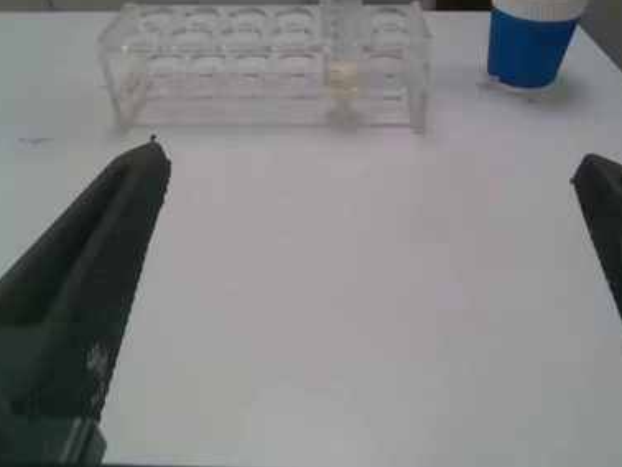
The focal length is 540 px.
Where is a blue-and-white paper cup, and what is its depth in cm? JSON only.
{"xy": [533, 17], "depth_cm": 40.8}
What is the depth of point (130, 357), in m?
0.262
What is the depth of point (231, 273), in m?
0.303
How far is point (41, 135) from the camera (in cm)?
41.2
